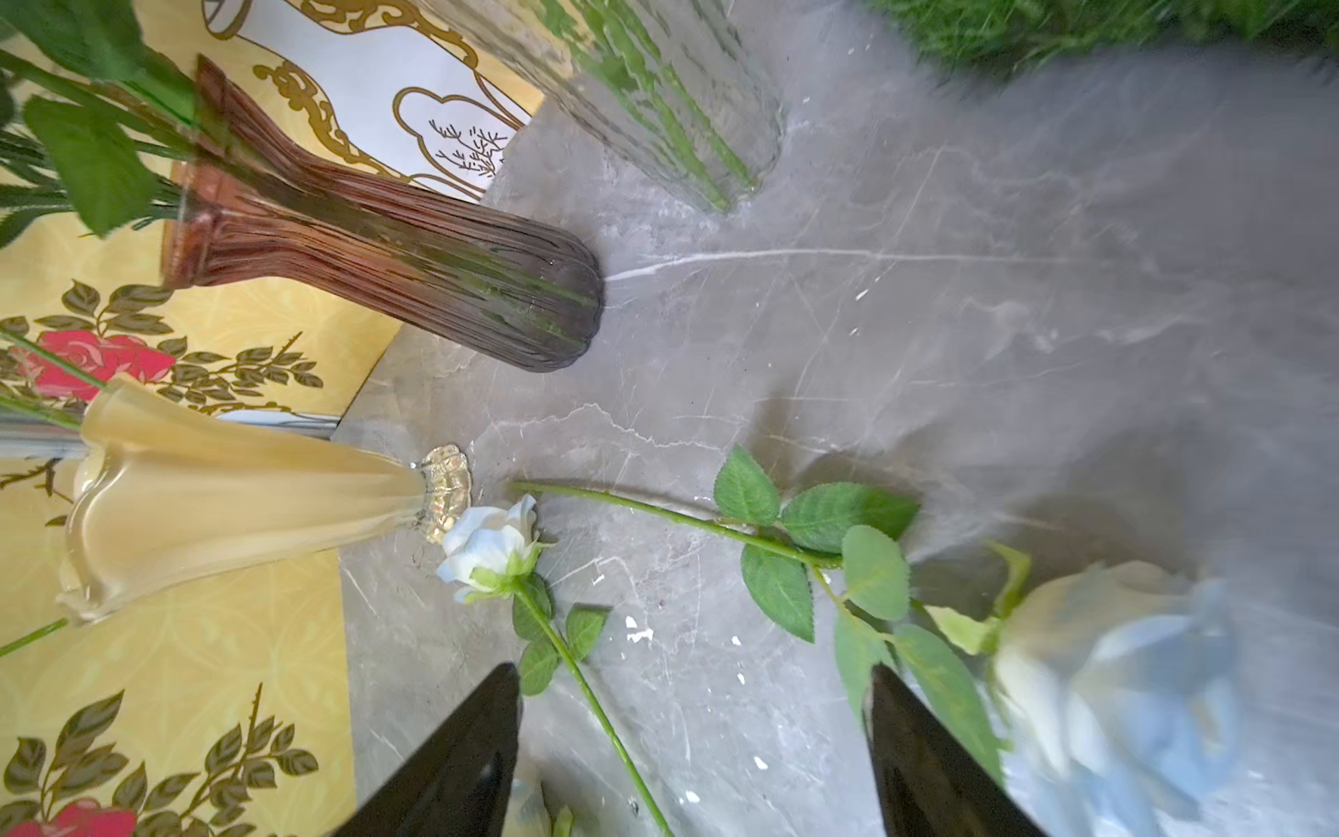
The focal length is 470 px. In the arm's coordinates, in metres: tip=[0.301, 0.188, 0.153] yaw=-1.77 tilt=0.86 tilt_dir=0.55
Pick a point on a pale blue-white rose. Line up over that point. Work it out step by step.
Pale blue-white rose: pixel (490, 545)
Going straight down, the gripper lands at: (872, 591)
Offset right in the image ≈ -0.263 m
Offset up in the image ≈ -0.003 m
Image right, in the arm's axes = (cos(yaw), sin(yaw)) = (cos(-1.77), sin(-1.77)) = (-0.198, -0.980)
Image up, in the arm's axes = (-sin(yaw), cos(yaw)) = (0.980, -0.198)
Move = offset right × image right + offset up × image up = -0.263 × (-0.198, -0.980) + (-0.003) × (0.980, -0.198) = (0.049, 0.258) m
New position = tip + move = (0.301, 0.188) + (0.049, 0.258) = (0.350, 0.446) m
Distance to move = √(0.049² + 0.258²) = 0.263 m
Lined up already (within 0.02 m)? 0.263 ≥ 0.02, so no
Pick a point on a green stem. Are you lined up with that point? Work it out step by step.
Green stem: pixel (523, 594)
Going straight down, the gripper lands at: (872, 591)
Offset right in the image ≈ -0.262 m
Offset up in the image ≈ -0.040 m
Image right, in the arm's axes = (cos(yaw), sin(yaw)) = (cos(-1.77), sin(-1.77)) = (-0.198, -0.980)
Image up, in the arm's axes = (-sin(yaw), cos(yaw)) = (0.980, -0.198)
Move = offset right × image right + offset up × image up = -0.262 × (-0.198, -0.980) + (-0.040) × (0.980, -0.198) = (0.013, 0.265) m
New position = tip + move = (0.301, 0.188) + (0.013, 0.265) = (0.314, 0.453) m
Distance to move = √(0.013² + 0.265²) = 0.265 m
Lined up (within 0.02 m)? 0.265 ≥ 0.02, so no
